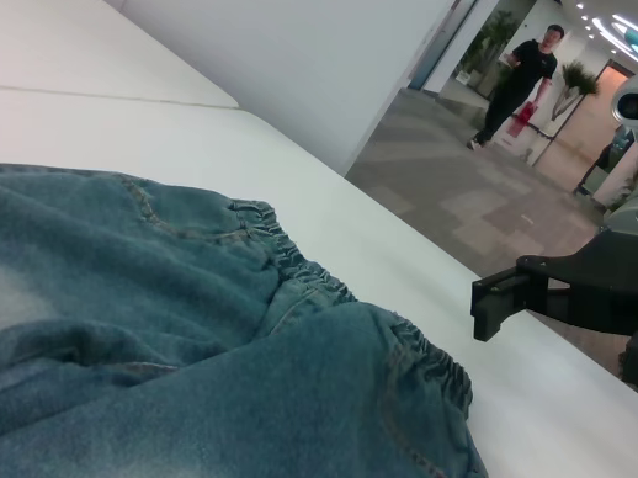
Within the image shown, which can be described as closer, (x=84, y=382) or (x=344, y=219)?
(x=84, y=382)

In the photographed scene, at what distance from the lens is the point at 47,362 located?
29.3cm

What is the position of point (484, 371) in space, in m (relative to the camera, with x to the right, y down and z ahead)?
(0.132, 0.106, 0.601)

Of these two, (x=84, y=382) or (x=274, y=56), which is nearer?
(x=84, y=382)

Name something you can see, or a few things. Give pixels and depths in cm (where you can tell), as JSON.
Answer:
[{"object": "waist", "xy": [313, 288], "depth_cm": 50.8}, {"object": "person", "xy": [516, 85]}]

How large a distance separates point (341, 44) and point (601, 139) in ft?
17.40

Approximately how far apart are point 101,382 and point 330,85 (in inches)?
26.10

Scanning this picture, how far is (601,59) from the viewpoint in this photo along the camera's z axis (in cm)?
562.0

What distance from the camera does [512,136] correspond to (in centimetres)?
593.7

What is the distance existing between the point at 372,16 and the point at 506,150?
533.7cm

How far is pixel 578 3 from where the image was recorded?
18.366 ft

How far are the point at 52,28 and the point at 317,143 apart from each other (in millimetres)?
328

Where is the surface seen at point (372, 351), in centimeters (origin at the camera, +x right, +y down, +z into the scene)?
(3.3, 7.0, 46.6)

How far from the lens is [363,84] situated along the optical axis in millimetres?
899

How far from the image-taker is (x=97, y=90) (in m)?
0.68

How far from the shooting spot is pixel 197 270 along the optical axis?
17.17 inches

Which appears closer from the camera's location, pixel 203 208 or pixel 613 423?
pixel 203 208

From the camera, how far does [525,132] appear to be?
232.32 inches
